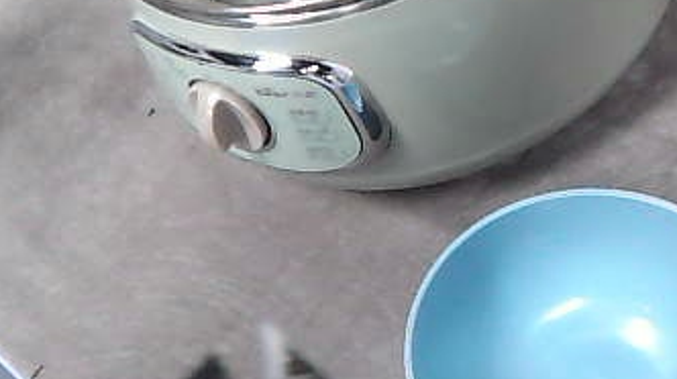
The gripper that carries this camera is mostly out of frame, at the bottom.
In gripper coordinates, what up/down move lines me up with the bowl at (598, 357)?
down by 4.3 in
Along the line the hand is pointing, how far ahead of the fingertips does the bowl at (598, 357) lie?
about 7.2 in
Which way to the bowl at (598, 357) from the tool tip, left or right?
right
